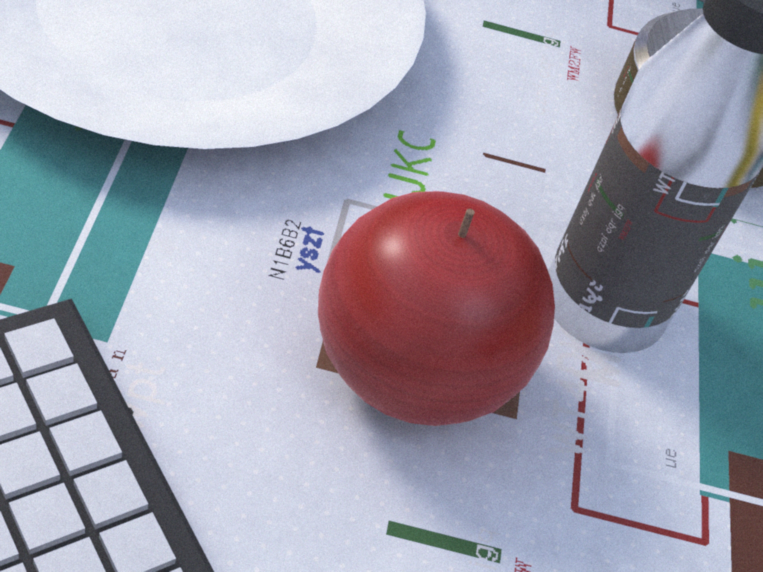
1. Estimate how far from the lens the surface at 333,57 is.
About 515 mm.
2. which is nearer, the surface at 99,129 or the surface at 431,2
It looks like the surface at 99,129 is nearer.
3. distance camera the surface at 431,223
About 376 mm.
